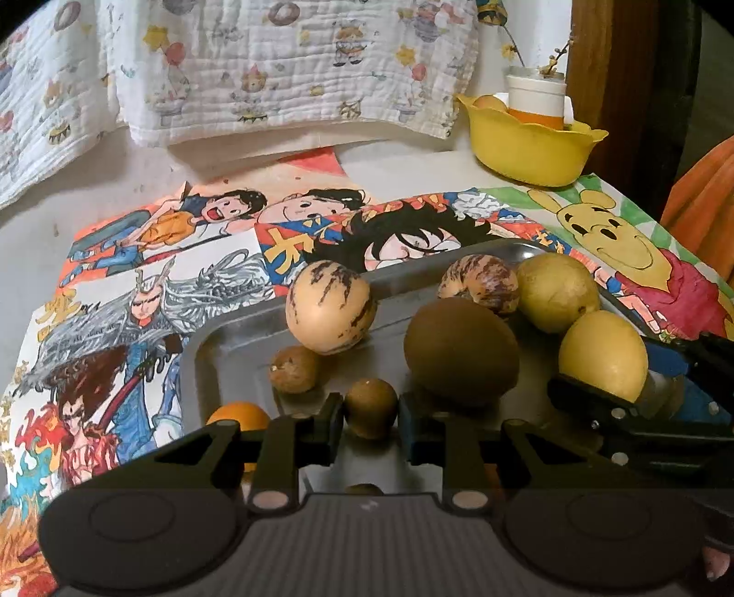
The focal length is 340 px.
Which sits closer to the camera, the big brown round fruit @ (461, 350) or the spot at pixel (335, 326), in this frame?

Should be the big brown round fruit @ (461, 350).

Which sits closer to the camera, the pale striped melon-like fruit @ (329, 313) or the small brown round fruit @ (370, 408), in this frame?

Should be the small brown round fruit.

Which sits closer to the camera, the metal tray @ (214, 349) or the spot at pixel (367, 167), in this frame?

Should be the metal tray @ (214, 349).

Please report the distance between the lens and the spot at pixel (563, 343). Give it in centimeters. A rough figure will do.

I'd say 16 cm.

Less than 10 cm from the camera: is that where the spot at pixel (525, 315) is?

nope

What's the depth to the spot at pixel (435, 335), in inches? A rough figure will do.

6 in, roughly.

